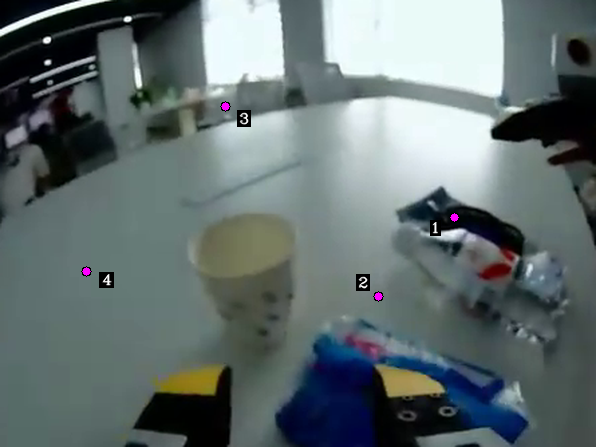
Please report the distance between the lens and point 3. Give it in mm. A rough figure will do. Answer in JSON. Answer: {"result_mm": 2892}
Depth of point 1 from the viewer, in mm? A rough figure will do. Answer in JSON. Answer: {"result_mm": 308}
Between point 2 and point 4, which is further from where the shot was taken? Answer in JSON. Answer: {"result": "point 4"}
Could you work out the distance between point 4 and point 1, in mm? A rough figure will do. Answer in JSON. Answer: {"result_mm": 468}
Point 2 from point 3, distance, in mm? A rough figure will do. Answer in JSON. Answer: {"result_mm": 3111}
